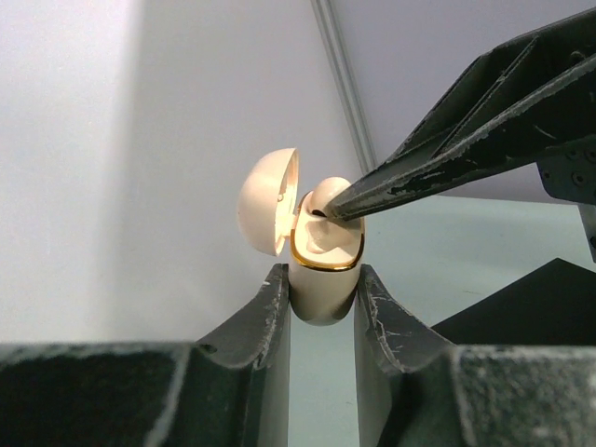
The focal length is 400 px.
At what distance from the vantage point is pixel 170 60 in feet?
1.90

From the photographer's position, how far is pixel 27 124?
466mm

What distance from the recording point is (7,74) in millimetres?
450

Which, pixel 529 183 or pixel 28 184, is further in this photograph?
pixel 529 183

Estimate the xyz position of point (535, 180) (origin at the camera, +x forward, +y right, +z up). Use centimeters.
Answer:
(70.1, 43.9, 8.0)

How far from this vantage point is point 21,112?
462 mm

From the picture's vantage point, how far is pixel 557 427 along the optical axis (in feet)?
0.09

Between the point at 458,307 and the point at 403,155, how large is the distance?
496 millimetres

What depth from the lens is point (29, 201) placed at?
1.558 feet

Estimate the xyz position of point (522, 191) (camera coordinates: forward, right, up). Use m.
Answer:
(0.716, 0.423, 0.060)

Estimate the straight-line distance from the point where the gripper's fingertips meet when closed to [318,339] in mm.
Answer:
491

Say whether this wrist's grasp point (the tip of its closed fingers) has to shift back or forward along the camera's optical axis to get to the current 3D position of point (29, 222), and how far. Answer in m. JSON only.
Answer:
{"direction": "forward", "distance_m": 0.328}

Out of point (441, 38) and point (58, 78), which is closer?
point (58, 78)

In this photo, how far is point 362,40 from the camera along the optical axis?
76.9 centimetres

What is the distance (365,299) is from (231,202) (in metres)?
0.58

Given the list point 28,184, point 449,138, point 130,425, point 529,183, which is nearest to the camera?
point 130,425

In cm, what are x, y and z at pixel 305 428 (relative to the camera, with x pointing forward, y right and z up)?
(50.1, 1.1, -25.7)

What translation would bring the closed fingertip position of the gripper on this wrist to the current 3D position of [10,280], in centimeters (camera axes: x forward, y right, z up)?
(32.0, -32.7, -4.4)

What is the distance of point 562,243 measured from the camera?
58.5cm

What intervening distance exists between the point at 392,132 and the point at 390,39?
193mm

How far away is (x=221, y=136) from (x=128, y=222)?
0.20 metres

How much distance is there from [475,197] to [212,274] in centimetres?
52.3

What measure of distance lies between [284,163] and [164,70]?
521 mm

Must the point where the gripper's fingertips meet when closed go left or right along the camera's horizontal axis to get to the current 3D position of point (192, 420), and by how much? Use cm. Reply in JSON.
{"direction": "left", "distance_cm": 2.3}

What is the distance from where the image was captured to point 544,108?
0.08 metres

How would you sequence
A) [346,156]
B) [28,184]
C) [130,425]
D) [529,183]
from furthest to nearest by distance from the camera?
[346,156] → [529,183] → [28,184] → [130,425]

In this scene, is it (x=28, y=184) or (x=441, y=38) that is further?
(x=441, y=38)
